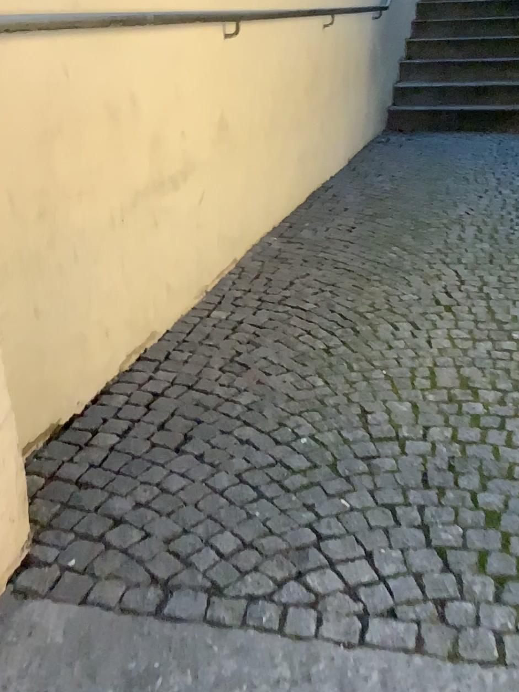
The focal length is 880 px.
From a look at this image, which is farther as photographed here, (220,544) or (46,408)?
(46,408)

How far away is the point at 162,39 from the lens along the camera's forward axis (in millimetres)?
2458

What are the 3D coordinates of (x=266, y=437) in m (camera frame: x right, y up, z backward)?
(0.02, -0.20, -1.98)

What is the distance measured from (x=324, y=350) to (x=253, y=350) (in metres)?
0.19

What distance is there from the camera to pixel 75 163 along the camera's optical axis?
6.54 feet

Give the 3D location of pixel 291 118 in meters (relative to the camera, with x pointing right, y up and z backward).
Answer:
(0.14, 1.04, -3.99)

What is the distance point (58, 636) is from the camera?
139 centimetres

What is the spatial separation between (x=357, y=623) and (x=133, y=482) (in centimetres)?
60

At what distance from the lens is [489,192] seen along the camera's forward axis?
14.1 ft

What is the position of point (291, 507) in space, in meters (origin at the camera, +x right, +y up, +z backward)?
(0.06, -0.31, -1.72)

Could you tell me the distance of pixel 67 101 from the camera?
6.38ft

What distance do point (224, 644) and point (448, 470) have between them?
68 cm

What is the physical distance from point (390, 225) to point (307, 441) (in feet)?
6.42

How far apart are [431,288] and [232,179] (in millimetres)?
827

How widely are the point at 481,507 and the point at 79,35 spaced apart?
4.47 ft

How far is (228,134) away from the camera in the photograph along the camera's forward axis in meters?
3.11

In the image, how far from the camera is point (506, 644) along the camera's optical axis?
4.39ft

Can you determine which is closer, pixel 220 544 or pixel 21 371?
pixel 220 544

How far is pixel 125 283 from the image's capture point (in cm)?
229

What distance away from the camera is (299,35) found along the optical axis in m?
4.10
